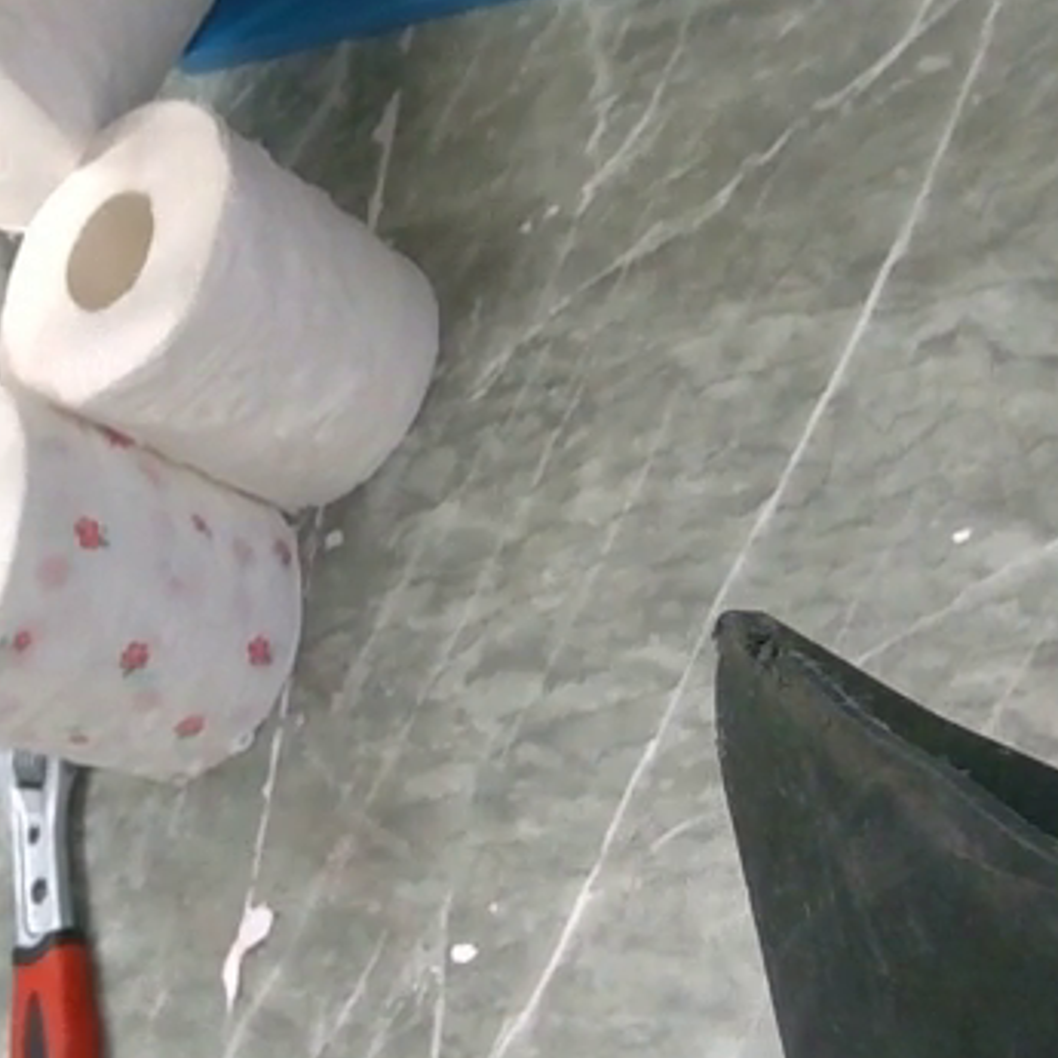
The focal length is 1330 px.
In the real world, how wide is the plain roll @ 222,320? In centimetres, please.
9 cm
Need depth of the rose-printed paper towel roll @ 102,571 from the camera. In centimetres, please.
39 cm
Tell me how long the plain roll @ 222,320 is, end to end. In centimetres, please.
14 cm
